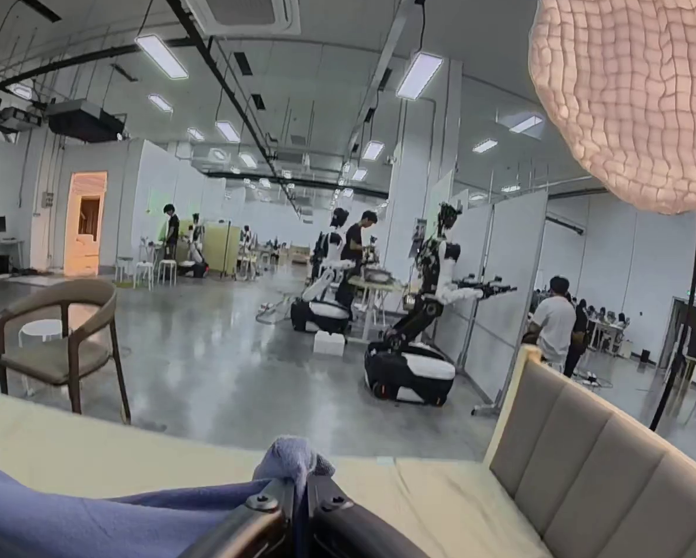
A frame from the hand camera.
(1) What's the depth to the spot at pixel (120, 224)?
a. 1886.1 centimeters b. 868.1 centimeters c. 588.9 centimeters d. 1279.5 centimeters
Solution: c
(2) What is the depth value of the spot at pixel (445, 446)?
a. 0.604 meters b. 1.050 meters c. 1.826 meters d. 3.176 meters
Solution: c
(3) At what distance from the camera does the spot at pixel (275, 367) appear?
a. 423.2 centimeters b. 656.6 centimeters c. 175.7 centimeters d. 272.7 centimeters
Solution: d
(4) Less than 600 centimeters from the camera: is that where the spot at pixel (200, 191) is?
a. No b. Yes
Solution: a
